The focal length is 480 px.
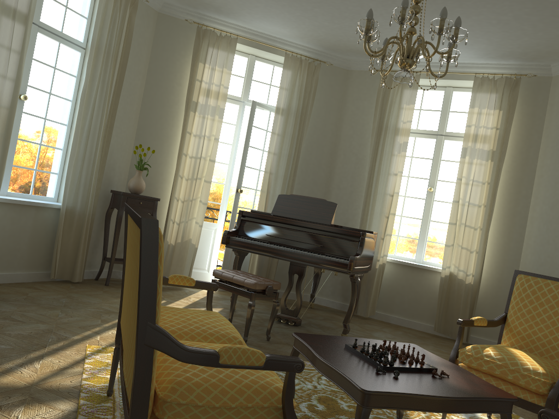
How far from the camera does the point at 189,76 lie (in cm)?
625

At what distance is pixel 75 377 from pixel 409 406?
1941mm

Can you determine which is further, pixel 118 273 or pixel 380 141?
pixel 380 141

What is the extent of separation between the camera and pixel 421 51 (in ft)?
10.6

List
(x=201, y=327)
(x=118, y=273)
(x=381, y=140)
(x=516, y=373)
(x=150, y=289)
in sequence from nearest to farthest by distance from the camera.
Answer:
(x=150, y=289), (x=201, y=327), (x=516, y=373), (x=118, y=273), (x=381, y=140)

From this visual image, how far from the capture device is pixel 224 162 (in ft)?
22.9

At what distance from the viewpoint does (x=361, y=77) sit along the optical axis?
711 cm

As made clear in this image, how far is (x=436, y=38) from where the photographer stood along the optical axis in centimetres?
581

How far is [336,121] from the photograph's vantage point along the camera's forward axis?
7179mm

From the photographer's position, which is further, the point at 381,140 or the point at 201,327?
the point at 381,140

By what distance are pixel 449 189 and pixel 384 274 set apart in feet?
4.91

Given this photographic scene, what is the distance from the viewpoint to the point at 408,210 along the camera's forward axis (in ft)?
22.9

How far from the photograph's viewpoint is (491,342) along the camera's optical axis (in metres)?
6.06

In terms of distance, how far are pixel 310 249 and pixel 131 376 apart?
3542mm

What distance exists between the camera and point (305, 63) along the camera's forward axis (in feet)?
22.3

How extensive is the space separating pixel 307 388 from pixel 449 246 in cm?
352

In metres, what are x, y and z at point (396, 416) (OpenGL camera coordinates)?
(0.77, -1.36, -3.18)

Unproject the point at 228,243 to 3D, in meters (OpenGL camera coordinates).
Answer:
(-0.56, -0.37, -5.31)

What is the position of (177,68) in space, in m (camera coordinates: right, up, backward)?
(-1.34, 1.86, -6.39)

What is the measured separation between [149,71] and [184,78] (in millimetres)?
459

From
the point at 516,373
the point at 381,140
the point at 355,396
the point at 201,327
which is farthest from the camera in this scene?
the point at 381,140

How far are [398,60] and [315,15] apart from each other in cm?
327

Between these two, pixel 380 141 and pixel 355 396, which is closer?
pixel 355 396
